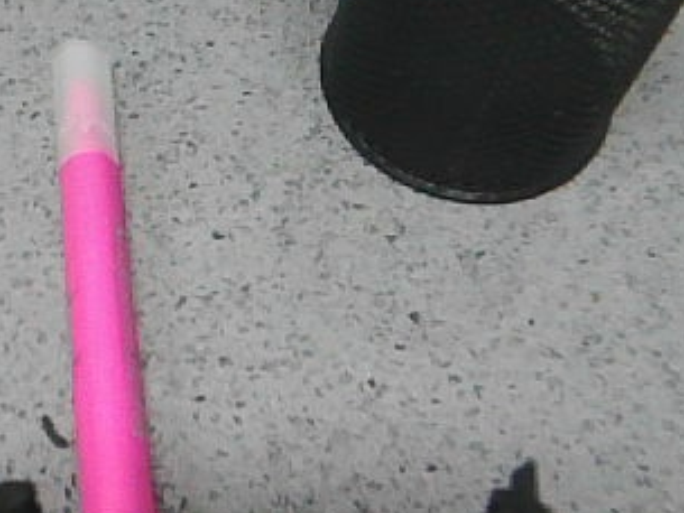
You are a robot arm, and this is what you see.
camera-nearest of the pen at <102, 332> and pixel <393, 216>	The pen at <102, 332>
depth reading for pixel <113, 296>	25.1 cm
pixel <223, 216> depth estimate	27.8 cm
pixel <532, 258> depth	28.5 cm
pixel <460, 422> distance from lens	26.2 cm
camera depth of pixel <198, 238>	27.4 cm
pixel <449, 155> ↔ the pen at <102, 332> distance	9.7 cm
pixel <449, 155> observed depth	27.9 cm
